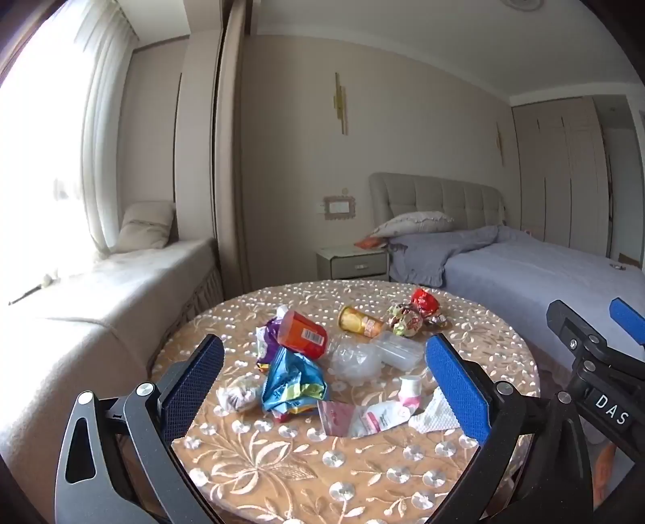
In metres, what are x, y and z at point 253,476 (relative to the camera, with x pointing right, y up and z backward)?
(-0.074, -0.216, -0.185)

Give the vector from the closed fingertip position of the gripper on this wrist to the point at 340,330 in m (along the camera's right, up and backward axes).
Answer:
(0.035, -0.089, -0.369)

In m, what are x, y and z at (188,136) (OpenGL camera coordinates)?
(-0.849, 0.833, -1.218)

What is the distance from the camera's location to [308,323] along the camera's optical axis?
12.98 inches

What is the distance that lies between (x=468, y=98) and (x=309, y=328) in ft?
10.991

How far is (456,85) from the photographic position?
2.049m

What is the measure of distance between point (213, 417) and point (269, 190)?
176.2 cm

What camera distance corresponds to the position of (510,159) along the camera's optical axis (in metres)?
2.473

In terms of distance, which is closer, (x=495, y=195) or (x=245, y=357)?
(x=245, y=357)

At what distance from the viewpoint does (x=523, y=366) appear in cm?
27.8

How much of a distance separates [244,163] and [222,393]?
5.870 ft

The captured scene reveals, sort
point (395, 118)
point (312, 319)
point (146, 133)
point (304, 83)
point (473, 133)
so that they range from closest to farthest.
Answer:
point (312, 319), point (146, 133), point (304, 83), point (395, 118), point (473, 133)

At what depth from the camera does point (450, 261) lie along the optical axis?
125.6 centimetres

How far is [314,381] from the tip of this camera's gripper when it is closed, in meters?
0.182

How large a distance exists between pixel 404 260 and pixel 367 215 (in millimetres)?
615

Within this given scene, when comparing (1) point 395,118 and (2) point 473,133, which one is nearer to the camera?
(1) point 395,118

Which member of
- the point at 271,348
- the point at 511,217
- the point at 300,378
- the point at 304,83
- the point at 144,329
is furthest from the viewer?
the point at 511,217

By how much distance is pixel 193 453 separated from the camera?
0.672 ft

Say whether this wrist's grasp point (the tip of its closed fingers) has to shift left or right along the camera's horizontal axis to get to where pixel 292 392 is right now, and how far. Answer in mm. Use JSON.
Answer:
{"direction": "left", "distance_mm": 37}

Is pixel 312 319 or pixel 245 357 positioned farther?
pixel 312 319

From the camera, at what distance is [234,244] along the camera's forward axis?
1.266 m

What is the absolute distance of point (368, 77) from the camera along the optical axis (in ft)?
5.928

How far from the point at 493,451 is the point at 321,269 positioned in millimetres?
1916

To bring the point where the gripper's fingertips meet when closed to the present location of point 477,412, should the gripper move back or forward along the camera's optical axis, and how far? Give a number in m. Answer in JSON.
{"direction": "back", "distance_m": 0.071}

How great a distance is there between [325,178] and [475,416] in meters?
2.023

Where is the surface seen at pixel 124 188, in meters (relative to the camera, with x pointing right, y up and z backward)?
(-1.342, 0.545, -1.201)

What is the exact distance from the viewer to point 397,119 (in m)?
1.969
